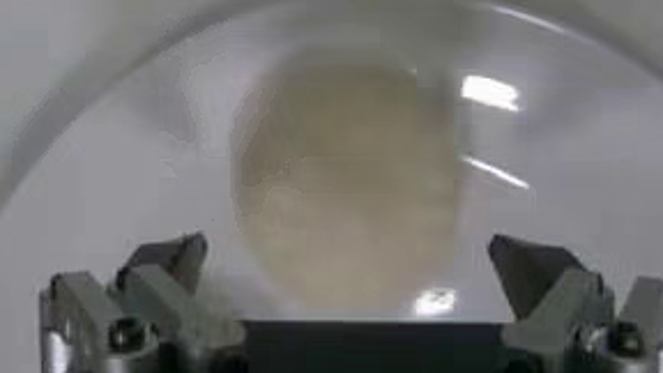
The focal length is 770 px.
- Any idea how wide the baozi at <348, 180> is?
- 0.085 m
